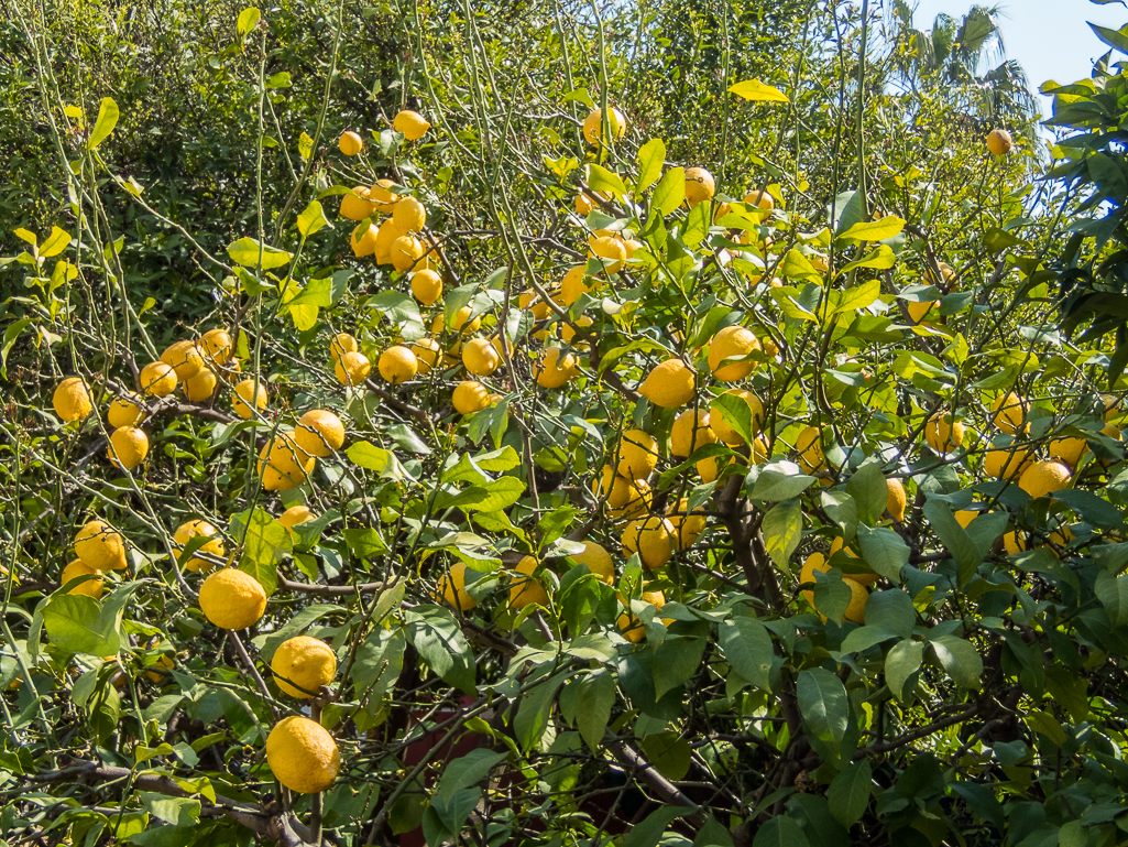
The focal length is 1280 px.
**Question:** I'm wondering how far the ripe lemon at pixel (303, 755) is from the green leaf at pixel (442, 644). Reply in plain English.
**Answer:** Best guess: 15.3 cm.

**Question:** Please report the distance between the lens and the ripe lemon at pixel (303, 755). Reply in plain English.
**Answer:** Its depth is about 109.5 cm.

**Question:** Does the gap between the lens and point (305, 663) exceed 55 cm?
**Answer:** Yes.

